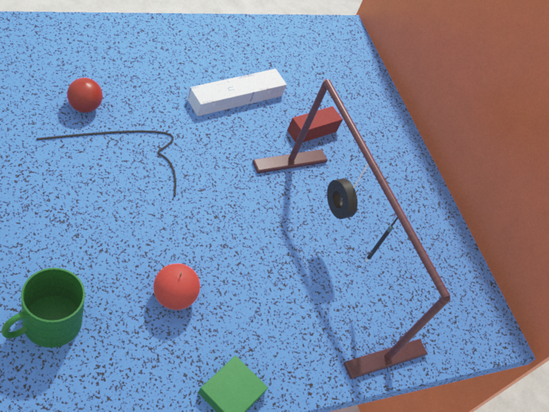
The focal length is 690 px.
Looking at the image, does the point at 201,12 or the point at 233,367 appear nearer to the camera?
the point at 233,367

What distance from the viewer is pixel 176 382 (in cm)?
108.8

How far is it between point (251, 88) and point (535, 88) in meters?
0.56

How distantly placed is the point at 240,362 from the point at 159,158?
1.448 feet

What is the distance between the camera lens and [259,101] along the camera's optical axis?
4.902ft

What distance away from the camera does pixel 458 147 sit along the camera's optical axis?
1.45m

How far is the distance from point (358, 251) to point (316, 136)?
0.28 meters

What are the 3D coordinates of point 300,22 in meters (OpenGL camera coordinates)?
(0.063, 0.449, -1.689)

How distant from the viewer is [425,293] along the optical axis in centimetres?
131.9

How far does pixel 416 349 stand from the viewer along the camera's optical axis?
1.23 m

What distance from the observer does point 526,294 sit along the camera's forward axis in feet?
4.29

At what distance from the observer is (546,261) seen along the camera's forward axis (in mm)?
1252

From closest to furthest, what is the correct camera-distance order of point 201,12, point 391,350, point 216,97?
point 391,350 → point 216,97 → point 201,12

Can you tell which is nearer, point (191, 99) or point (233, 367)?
point (233, 367)

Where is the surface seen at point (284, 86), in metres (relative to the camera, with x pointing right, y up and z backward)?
(0.022, 0.259, -1.495)

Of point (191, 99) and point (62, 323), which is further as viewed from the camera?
point (191, 99)

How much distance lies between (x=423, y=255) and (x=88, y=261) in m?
0.55

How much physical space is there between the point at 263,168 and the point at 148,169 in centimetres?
22.7

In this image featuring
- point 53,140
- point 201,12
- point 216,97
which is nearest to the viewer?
point 53,140

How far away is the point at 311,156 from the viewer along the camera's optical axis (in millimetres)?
1427

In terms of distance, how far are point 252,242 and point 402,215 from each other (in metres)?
0.31

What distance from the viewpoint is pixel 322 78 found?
159.3 centimetres

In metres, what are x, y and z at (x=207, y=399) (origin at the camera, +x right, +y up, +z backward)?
(-0.104, -0.302, -1.076)
